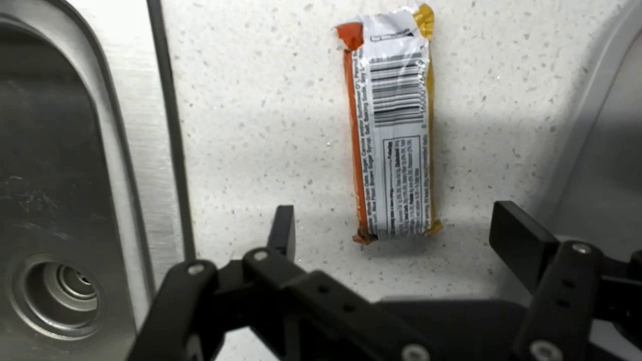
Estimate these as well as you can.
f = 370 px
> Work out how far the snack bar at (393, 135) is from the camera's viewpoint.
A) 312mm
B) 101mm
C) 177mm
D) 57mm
C) 177mm
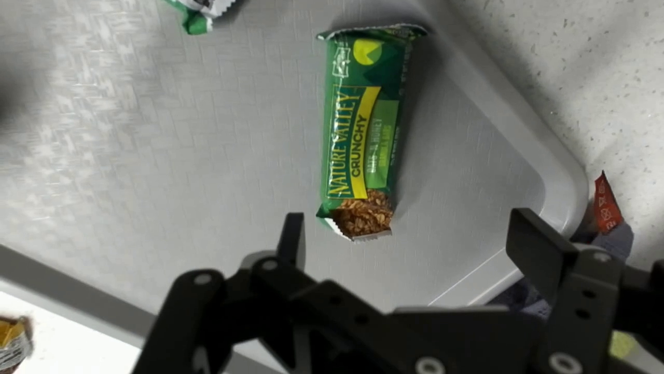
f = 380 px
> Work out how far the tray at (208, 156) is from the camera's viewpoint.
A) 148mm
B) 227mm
B) 227mm
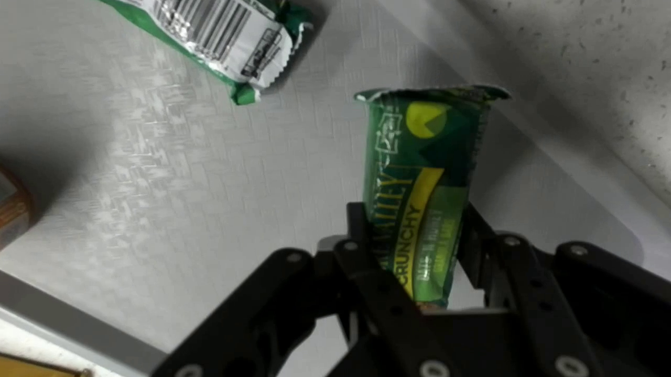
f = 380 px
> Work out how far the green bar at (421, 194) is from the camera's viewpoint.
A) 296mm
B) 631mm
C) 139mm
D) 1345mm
C) 139mm
